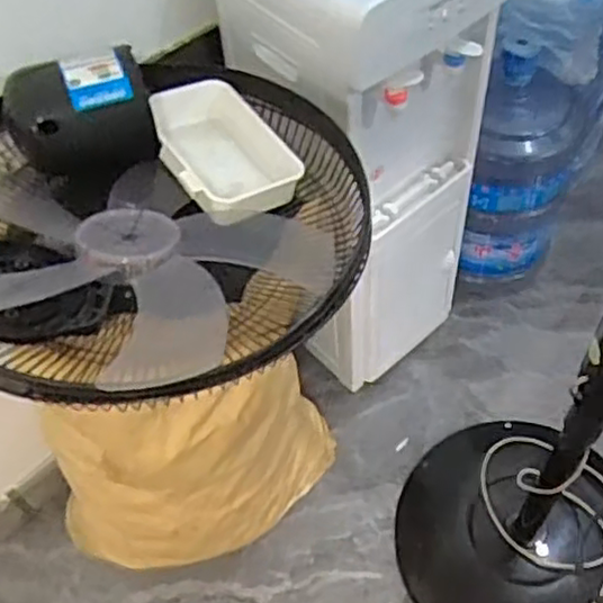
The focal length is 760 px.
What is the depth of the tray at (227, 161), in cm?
79.5
